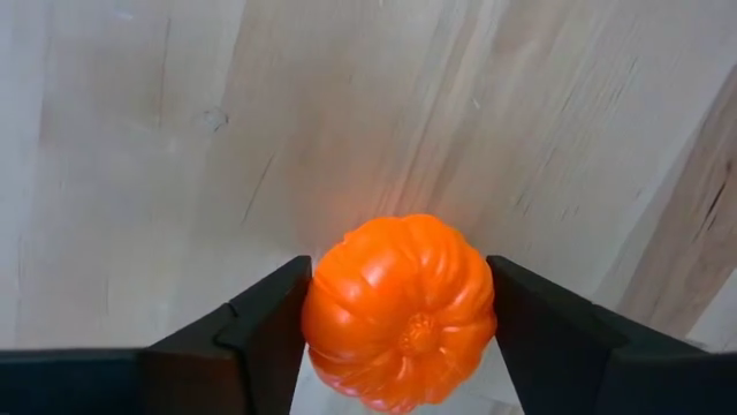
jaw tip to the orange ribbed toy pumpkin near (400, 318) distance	0.019 metres
